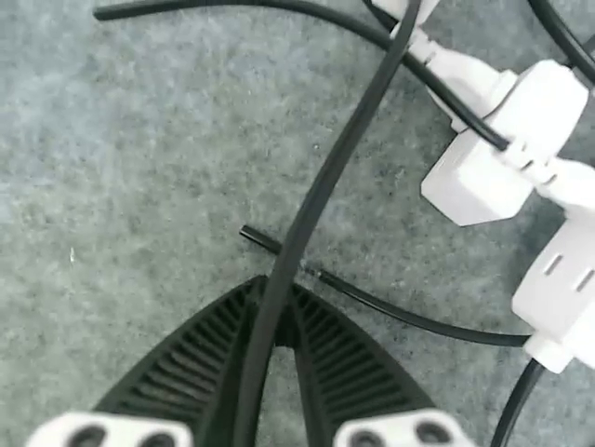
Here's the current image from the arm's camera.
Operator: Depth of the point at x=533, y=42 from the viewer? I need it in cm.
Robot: It's about 15 cm away.
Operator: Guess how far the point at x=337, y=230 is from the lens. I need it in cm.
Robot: I'd say 14 cm.
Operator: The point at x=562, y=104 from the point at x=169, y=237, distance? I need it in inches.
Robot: About 5 in, straight-line.
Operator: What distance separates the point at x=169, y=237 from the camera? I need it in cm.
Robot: The camera is 13 cm from the point at x=169, y=237.
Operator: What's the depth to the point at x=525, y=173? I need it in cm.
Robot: Roughly 12 cm from the viewpoint.
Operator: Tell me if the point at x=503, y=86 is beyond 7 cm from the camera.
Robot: yes
